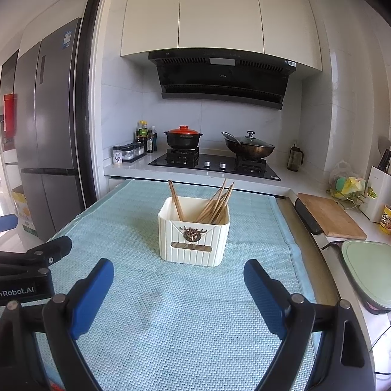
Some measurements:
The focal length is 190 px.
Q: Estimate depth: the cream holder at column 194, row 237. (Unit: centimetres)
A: The depth is 40.5 cm.
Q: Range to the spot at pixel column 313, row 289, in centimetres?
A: 36.4 cm.
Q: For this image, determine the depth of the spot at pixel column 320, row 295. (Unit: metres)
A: It's 0.340 m away.
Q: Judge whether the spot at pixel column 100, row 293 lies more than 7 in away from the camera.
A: No.
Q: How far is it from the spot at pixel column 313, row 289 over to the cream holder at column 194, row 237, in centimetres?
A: Roughly 35.1 cm.
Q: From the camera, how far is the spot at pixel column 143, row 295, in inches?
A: About 13.4 in from the camera.
